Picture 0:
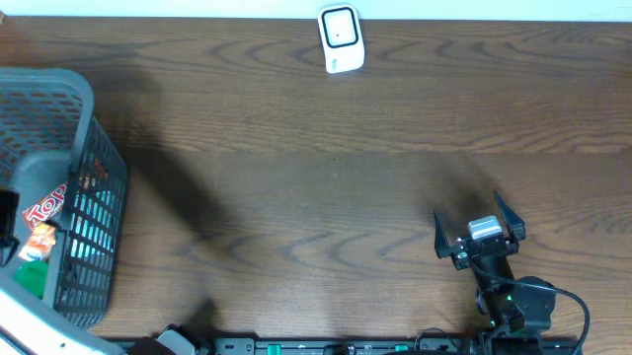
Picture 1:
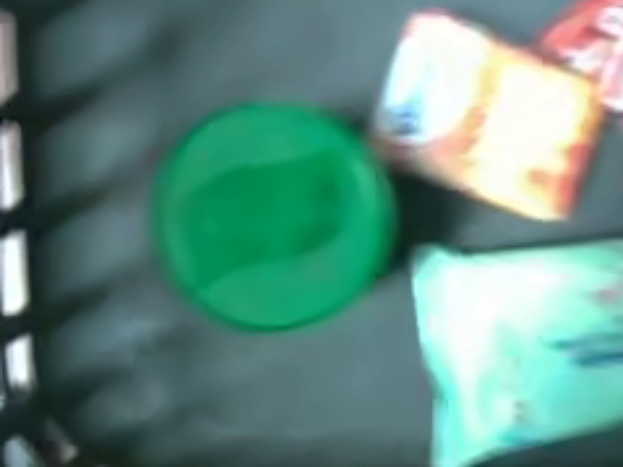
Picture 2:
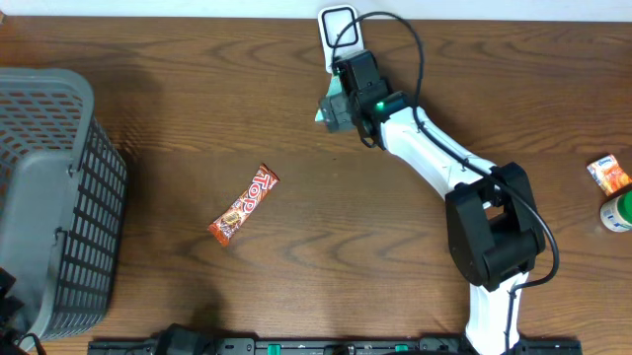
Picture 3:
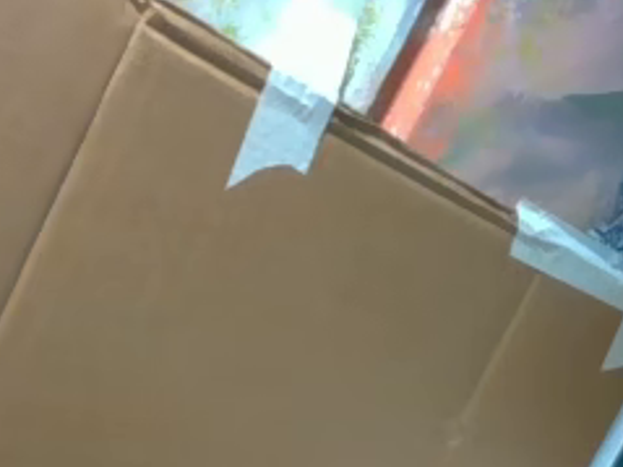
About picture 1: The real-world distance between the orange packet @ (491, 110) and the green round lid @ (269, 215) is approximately 4 inches.
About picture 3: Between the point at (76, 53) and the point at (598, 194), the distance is 17 inches.
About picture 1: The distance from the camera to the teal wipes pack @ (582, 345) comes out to 12 inches.
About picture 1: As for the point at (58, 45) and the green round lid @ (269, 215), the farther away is the point at (58, 45).
